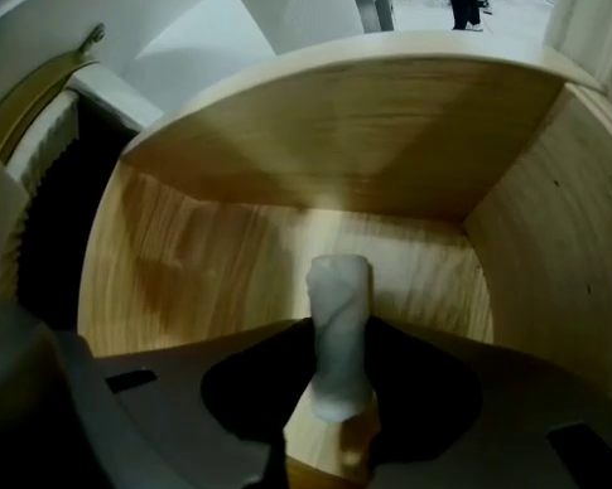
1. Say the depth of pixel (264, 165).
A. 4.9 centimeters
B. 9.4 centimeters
B
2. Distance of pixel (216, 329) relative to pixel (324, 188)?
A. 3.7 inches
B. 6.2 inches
B
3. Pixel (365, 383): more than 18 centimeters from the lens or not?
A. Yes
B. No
B
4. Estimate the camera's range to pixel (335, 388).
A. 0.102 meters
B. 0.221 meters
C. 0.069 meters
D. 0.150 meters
A
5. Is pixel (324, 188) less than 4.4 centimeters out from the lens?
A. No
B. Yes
A
